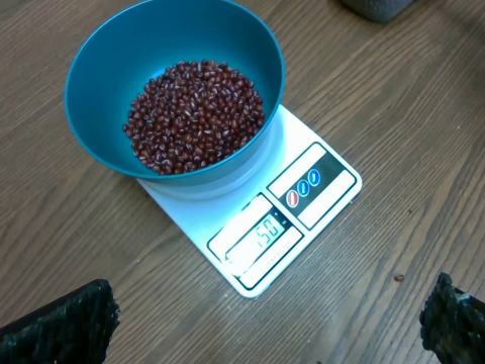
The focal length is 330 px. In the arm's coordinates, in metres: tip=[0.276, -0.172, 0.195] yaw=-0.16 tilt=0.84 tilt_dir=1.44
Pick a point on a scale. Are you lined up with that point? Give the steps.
Scale: pixel (251, 216)
Where the gripper would land, going straight down: (282, 309)
Offset right in the image ≈ -0.028 m
Offset up in the image ≈ 0.077 m
Image right, in the arm's axes = (cos(yaw), sin(yaw)) = (cos(-0.16), sin(-0.16)) = (0.987, -0.159)
Image up, in the arm's axes = (-sin(yaw), cos(yaw)) = (0.159, 0.987)
Move = offset right * image right + offset up * image up = -0.028 * (0.987, -0.159) + 0.077 * (0.159, 0.987) = (-0.015, 0.080) m
New position = tip + move = (0.276, -0.172) + (-0.015, 0.080) = (0.261, -0.092) m
Length of the move = sqrt((-0.015)^2 + 0.080^2) = 0.081 m
Lined up (within 0.02 m)? 0.081 >= 0.02, so no
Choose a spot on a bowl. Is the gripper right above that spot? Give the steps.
Bowl: pixel (166, 31)
Where the gripper would land, going straight down: (282, 309)
Offset right in the image ≈ -0.105 m
Offset up in the image ≈ 0.233 m
Image right, in the arm's axes = (cos(yaw), sin(yaw)) = (cos(-0.16), sin(-0.16)) = (0.987, -0.159)
Image up, in the arm's axes = (-sin(yaw), cos(yaw)) = (0.159, 0.987)
Move = offset right * image right + offset up * image up = -0.105 * (0.987, -0.159) + 0.233 * (0.159, 0.987) = (-0.067, 0.247) m
New position = tip + move = (0.276, -0.172) + (-0.067, 0.247) = (0.209, 0.075) m
Length of the move = sqrt((-0.067)^2 + 0.247^2) = 0.256 m
Lined up (within 0.02 m)? 0.256 >= 0.02, so no
